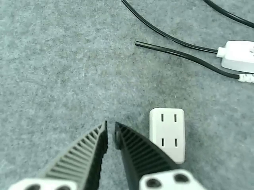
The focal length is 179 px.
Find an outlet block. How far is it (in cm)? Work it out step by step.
Pixel: (167, 133)
Opposite edges: (149, 135), (185, 135)
Span in the image = 185 - 149 = 36 px
Actual span: about 3.2 cm
Distance = focal length * actual span / span in the image = 179 * 3.2 / 36 = 15.9 cm
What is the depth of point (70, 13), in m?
0.22
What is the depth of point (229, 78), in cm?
21.0
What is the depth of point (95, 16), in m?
0.22
